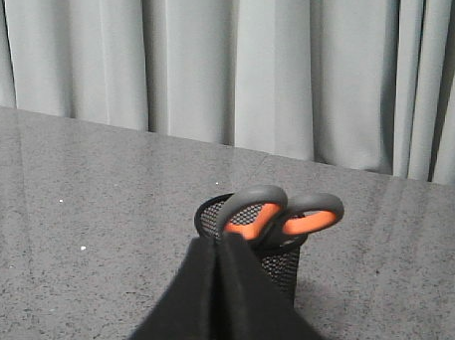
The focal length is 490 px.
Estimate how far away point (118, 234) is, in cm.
53.0
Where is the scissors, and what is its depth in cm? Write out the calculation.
Position in the image: (274, 221)
Edges: (219, 211), (326, 228)
Span in pixels = sqrt((326 - 219)^2 + (228 - 211)^2) = 108 px
Real span ≈ 6.8 cm
Depth = focal length * real span / span in pixels = 490 * 6.8 / 108 = 30.9 cm
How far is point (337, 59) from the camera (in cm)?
73.1
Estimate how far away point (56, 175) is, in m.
0.661
